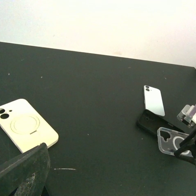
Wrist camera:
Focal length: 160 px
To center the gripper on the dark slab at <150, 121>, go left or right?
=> Right, no doubt.
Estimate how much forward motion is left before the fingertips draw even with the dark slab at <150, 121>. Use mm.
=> Around 344 millimetres to go.
